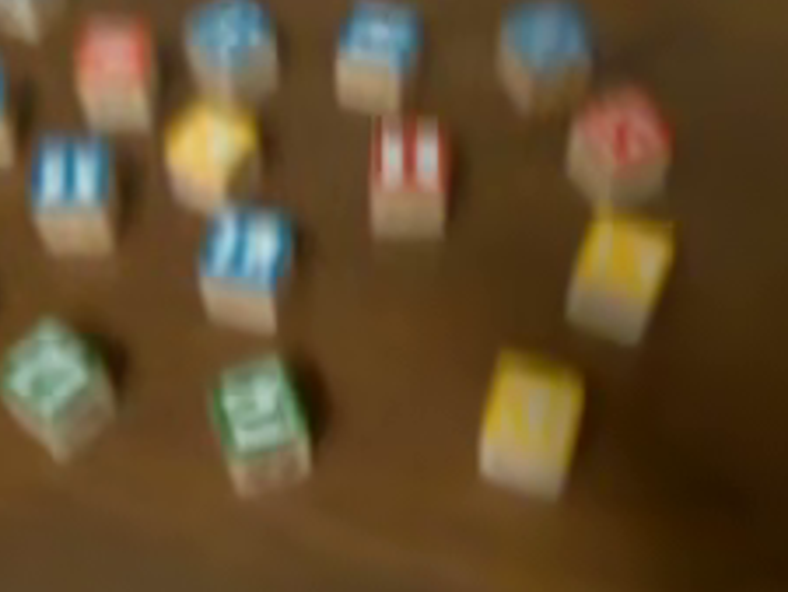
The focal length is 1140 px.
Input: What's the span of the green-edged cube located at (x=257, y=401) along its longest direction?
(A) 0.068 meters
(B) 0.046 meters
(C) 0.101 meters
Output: B
